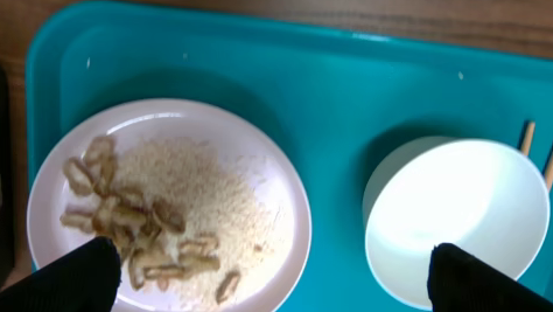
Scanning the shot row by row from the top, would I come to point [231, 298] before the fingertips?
No.
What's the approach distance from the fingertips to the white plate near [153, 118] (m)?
The white plate near [153, 118] is 0.153m ahead.
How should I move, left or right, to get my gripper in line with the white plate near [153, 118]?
Going by the photo, left.
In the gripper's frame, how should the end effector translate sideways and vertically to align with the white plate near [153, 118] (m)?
Move the gripper 0.079m to the left and 0.034m down.
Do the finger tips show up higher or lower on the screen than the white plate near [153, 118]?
The finger tips are lower in the photo.
